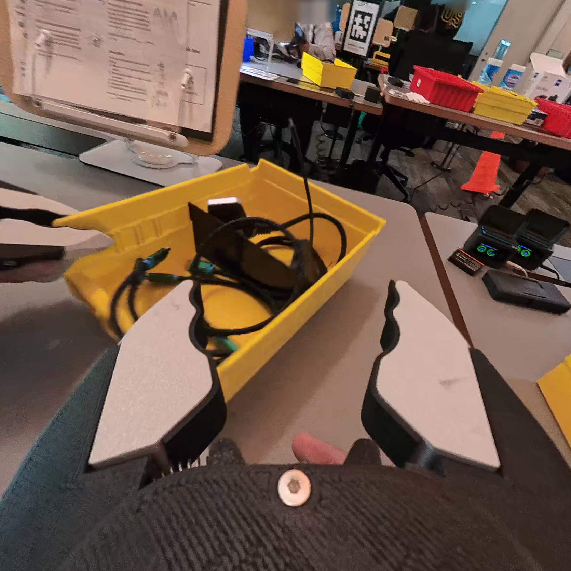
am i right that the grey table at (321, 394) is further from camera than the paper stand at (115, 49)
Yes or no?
No
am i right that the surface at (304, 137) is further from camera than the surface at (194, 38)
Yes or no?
Yes
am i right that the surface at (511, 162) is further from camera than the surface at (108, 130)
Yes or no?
Yes
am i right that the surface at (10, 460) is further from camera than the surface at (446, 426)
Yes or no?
Yes
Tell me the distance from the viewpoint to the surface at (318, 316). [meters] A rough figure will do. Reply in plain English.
0.36 m.
